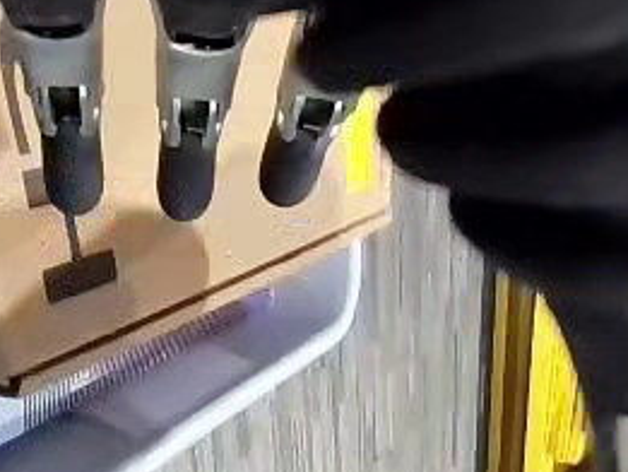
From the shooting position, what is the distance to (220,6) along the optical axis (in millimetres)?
85

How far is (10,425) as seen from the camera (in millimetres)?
407

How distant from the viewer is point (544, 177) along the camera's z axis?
0.079 metres

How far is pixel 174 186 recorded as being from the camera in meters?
0.191

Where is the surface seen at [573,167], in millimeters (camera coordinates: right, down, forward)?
(23, -6, 77)

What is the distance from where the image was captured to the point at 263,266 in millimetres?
413

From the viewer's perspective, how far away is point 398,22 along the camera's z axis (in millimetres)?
75

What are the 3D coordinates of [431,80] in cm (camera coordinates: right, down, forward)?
(1.1, -1.5, 8.2)

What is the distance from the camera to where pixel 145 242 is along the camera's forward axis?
0.337m

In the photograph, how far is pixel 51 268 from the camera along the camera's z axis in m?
0.299

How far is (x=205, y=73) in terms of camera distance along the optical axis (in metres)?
0.153

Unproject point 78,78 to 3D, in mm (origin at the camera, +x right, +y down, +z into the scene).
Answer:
(-47, -32, 152)
